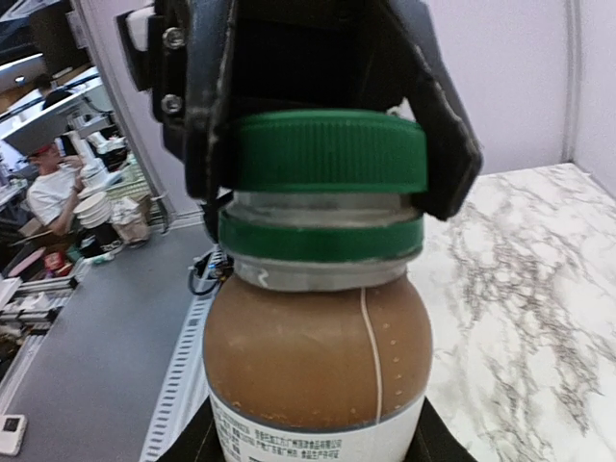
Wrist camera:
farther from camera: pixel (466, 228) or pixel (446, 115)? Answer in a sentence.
I'd go with pixel (466, 228).

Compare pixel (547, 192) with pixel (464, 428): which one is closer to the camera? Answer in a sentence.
Pixel (464, 428) is closest.

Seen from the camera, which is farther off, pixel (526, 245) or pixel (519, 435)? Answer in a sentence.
Pixel (526, 245) is more distant.

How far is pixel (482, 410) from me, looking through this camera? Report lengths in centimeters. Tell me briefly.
Close to 28.0 cm.

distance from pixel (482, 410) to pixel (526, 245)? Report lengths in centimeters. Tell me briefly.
Close to 29.0 cm.

